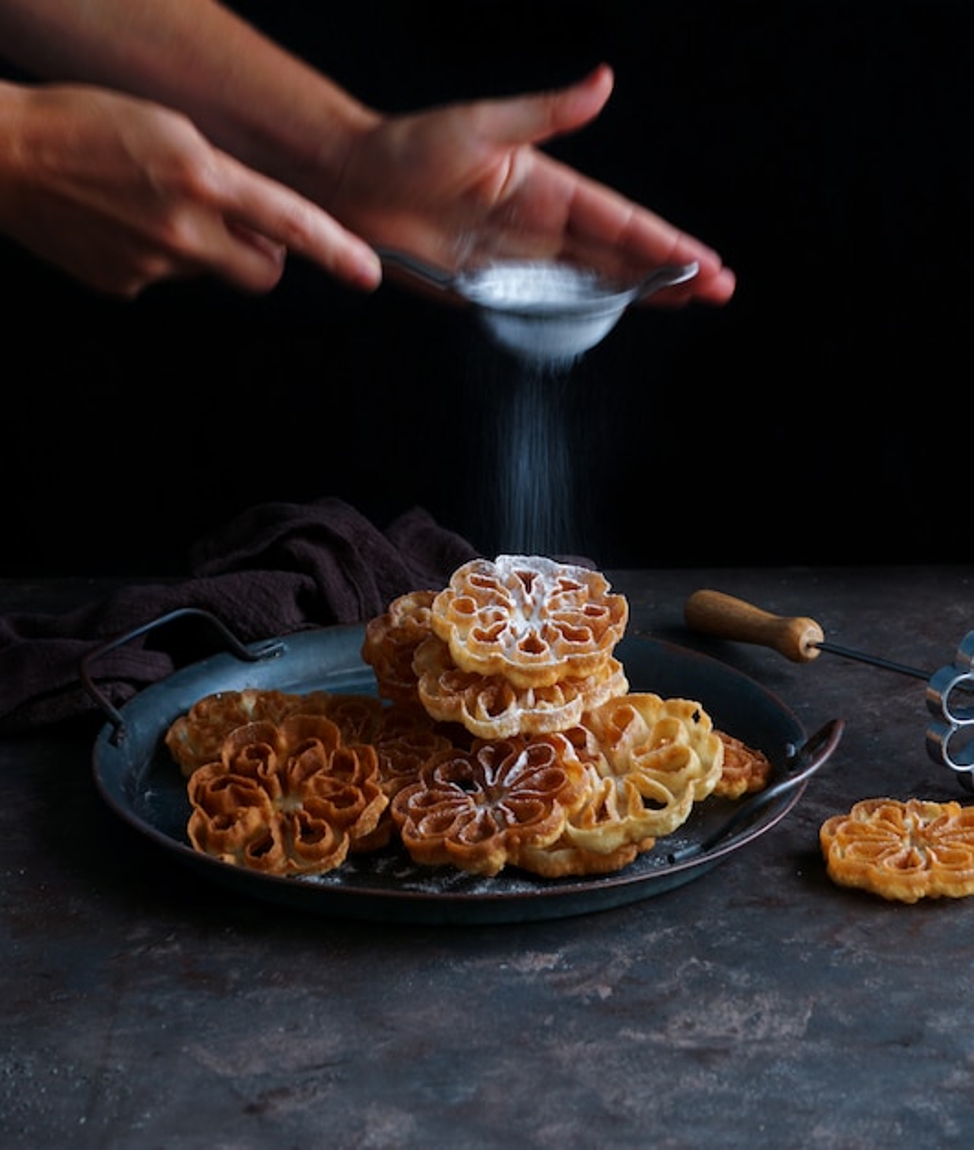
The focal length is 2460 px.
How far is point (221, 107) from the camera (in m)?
1.261
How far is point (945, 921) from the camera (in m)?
0.964
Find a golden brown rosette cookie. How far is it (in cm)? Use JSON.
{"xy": [489, 801], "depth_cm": 99.2}
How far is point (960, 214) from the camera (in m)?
1.436
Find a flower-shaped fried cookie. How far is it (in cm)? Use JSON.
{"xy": [506, 697], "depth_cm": 100.5}
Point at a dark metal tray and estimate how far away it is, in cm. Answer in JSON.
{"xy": [392, 869], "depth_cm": 98.9}
